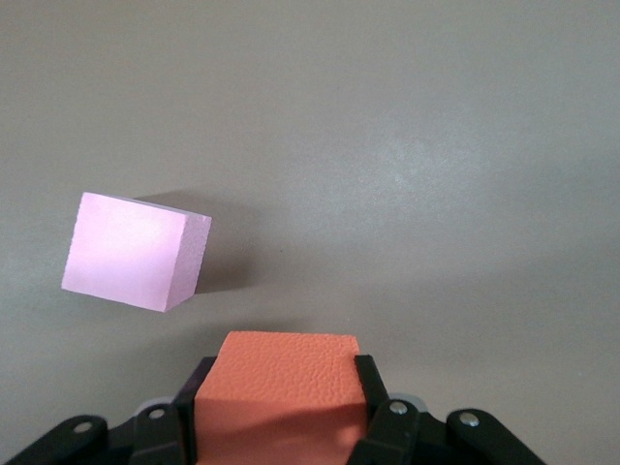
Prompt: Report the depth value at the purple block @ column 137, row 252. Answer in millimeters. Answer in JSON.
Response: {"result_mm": 215}

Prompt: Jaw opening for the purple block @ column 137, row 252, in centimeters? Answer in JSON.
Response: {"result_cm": 7.9}

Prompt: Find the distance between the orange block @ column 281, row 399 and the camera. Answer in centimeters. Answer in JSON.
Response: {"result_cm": 12.5}

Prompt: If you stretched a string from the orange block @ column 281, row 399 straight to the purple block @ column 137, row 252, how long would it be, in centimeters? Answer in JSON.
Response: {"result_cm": 13.5}

